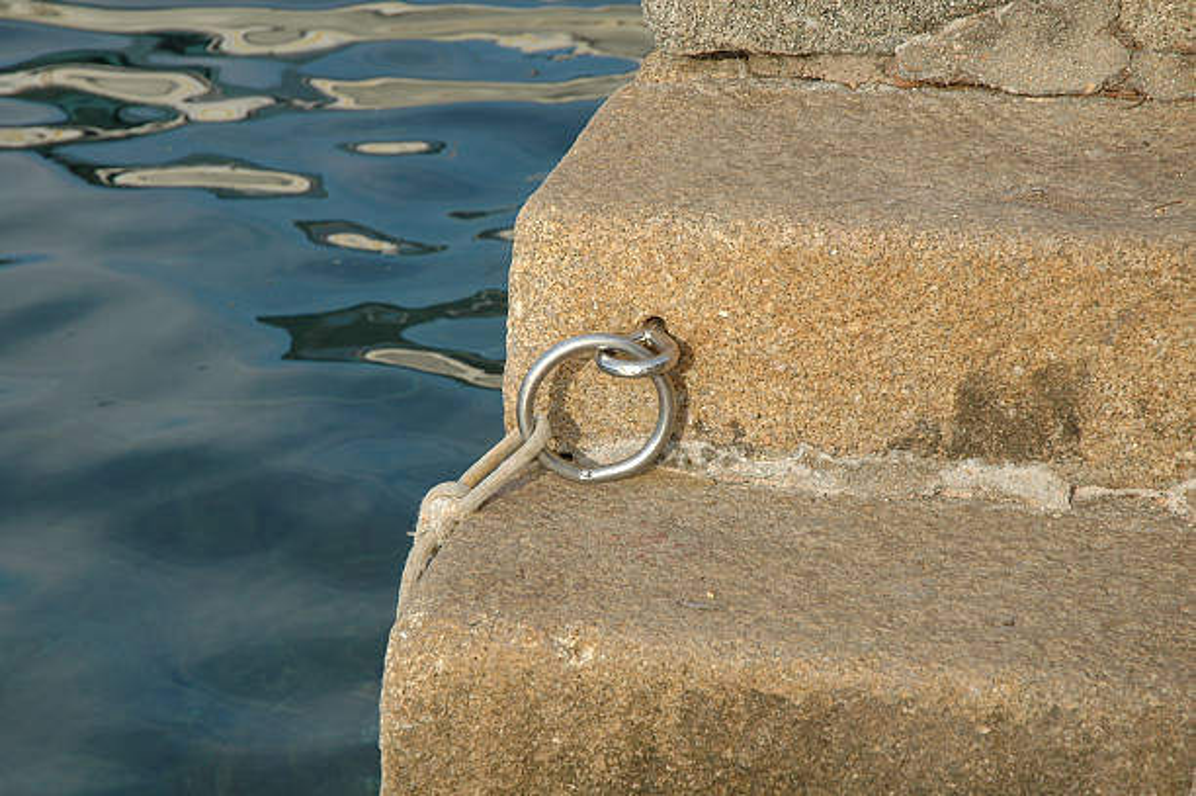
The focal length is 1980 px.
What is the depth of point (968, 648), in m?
1.352
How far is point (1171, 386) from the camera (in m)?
1.513
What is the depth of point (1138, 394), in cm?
152.0
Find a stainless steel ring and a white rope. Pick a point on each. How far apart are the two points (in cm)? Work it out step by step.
Stainless steel ring: pixel (581, 351), depth ≈ 152.2 cm
White rope: pixel (468, 497), depth ≈ 152.2 cm
Gap in the image plane ≈ 14.3 cm
Depth gap = 152.2 − 152.2 = 0.0 cm
Distance = √(gap in the image plane² + depth gap²) = √(14.3² + 0.0²) = 14.3 cm
